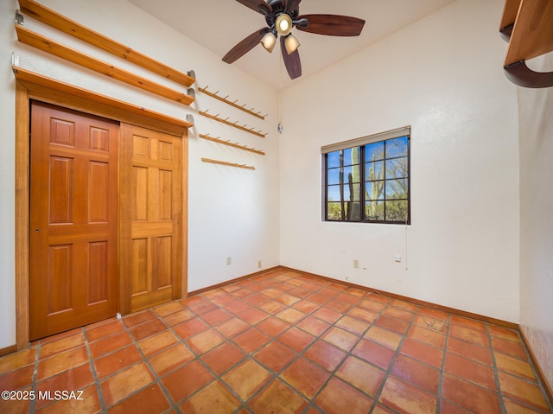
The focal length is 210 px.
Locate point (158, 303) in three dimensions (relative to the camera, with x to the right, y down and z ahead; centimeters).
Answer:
(-142, 117, 253)

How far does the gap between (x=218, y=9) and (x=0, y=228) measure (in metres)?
2.91

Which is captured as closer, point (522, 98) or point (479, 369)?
point (479, 369)

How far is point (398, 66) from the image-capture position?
2674 mm

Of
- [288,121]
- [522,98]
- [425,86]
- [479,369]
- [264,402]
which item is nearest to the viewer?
[264,402]

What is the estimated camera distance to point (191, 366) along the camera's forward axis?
1.56 m

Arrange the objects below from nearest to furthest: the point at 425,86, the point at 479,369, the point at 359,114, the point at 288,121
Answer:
1. the point at 479,369
2. the point at 425,86
3. the point at 359,114
4. the point at 288,121

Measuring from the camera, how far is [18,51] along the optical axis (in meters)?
1.70

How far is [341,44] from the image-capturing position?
286cm

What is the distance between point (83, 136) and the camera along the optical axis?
6.74 ft

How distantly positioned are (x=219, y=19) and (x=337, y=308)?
3682mm

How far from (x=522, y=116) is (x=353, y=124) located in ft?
5.39

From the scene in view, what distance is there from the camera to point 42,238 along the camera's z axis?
6.06 ft

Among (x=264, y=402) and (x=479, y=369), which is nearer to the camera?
(x=264, y=402)

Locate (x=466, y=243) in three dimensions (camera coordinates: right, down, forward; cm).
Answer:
(201, 38, 223)

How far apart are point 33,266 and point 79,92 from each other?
5.23 feet

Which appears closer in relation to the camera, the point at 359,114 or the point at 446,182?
the point at 446,182

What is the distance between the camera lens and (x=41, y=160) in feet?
6.04

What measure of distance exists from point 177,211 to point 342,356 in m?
2.36

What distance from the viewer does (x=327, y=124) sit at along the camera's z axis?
3.36m

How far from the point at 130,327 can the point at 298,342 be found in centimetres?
165

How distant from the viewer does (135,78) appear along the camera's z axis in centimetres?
223

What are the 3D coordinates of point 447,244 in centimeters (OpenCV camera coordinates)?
(189, 41, 233)
